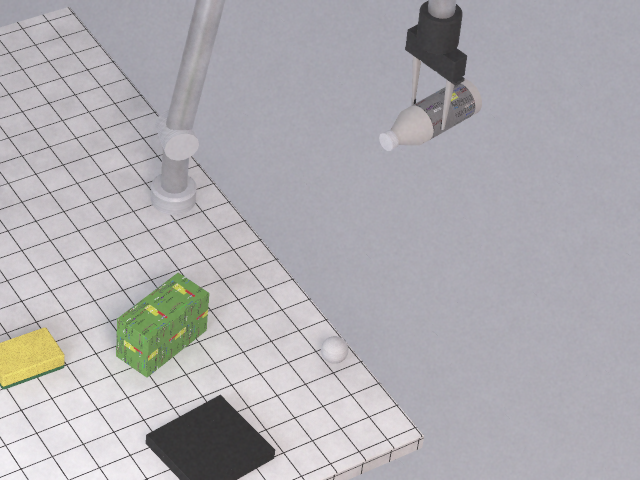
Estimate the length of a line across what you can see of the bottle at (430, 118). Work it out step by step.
Real size ≈ 5.9 cm
Opposite edges: (420, 101), (439, 134)
Apparent size = sqrt((439 - 420)^2 + (134 - 101)^2) = 38 px
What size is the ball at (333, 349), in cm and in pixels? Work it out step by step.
Real size ≈ 3.9 cm
Opposite edges: (322, 355), (346, 343)
Apparent size = sqrt((346 - 322)^2 + (355 - 343)^2) = 27 px
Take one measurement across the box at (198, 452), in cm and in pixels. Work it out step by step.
Real size ≈ 13.4 cm
Opposite edges: (169, 468), (250, 425)
Apparent size = sqrt((250 - 169)^2 + (468 - 425)^2) = 92 px
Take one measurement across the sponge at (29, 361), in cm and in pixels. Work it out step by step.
Real size ≈ 6.6 cm
Opposite edges: (20, 336), (35, 378)
Apparent size = sqrt((35 - 20)^2 + (378 - 336)^2) = 45 px
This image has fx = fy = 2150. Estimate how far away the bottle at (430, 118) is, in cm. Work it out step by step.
Depth = focal length * real size / apparent size = 2150 * 5.9 / 38 = 333.8 cm
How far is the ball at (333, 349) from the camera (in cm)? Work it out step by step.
Depth = focal length * real size / apparent size = 2150 * 3.9 / 27 = 310.6 cm
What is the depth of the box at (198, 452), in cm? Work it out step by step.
Depth = focal length * real size / apparent size = 2150 * 13.4 / 92 = 313.2 cm
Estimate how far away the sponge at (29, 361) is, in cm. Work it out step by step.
Depth = focal length * real size / apparent size = 2150 * 6.6 / 45 = 315.3 cm
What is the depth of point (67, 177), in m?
3.349
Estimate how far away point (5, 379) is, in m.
3.008
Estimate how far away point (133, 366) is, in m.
3.070
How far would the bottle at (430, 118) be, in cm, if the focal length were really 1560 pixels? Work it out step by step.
Depth = focal length * real size / apparent size = 1560 * 5.9 / 38 = 242.2 cm
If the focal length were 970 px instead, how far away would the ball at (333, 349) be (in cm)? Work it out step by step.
Depth = focal length * real size / apparent size = 970 * 3.9 / 27 = 140.1 cm
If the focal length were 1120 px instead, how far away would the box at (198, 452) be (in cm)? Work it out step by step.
Depth = focal length * real size / apparent size = 1120 * 13.4 / 92 = 163.1 cm
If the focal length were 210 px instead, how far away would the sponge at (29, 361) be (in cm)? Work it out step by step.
Depth = focal length * real size / apparent size = 210 * 6.6 / 45 = 30.8 cm
